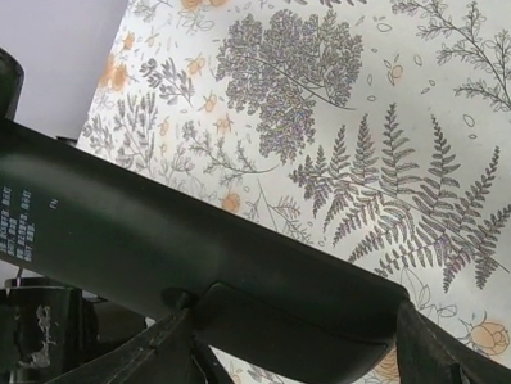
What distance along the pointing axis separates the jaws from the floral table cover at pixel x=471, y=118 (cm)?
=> 14.3
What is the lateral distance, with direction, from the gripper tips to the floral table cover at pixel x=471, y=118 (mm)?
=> right by 91
